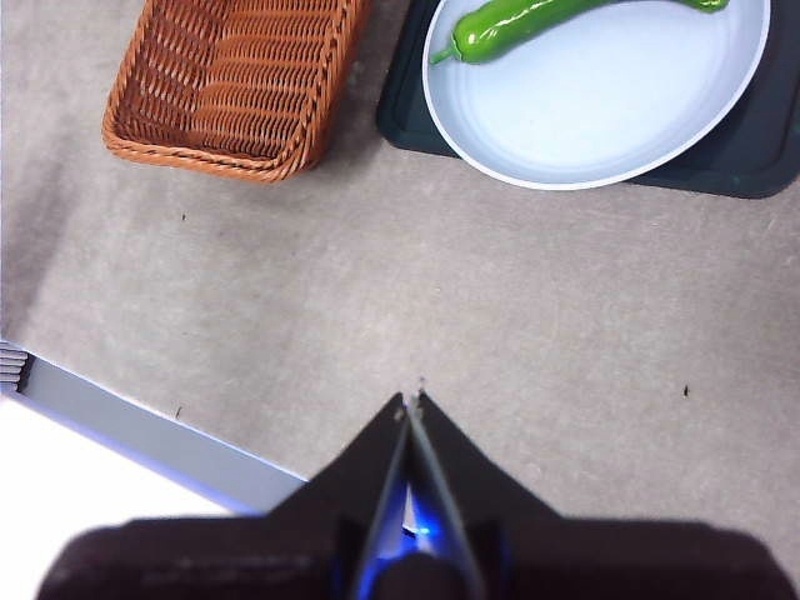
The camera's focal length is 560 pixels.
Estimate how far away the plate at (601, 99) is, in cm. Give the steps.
True size ≈ 18.0 cm
Opposite edges: (425, 95), (740, 95)
Size in pixels = 740 - 425 = 315 px
Distance from the camera = focal length * true size / size in pixels = 560 * 18.0 / 315 = 32.0 cm
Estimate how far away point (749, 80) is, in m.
0.325
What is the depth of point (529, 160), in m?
0.356
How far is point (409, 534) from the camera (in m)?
0.141
